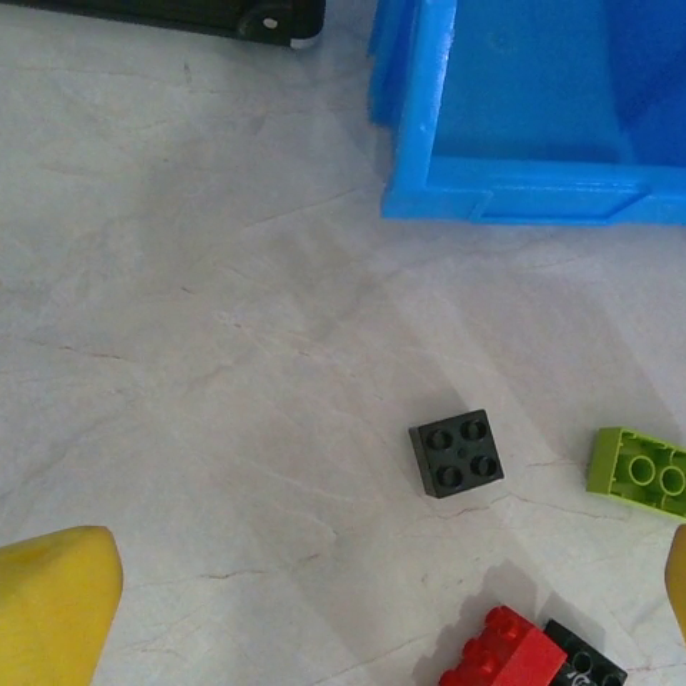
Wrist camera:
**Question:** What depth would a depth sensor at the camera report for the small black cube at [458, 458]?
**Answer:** 9.5 in.

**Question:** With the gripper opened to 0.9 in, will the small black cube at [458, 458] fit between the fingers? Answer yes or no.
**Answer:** No.

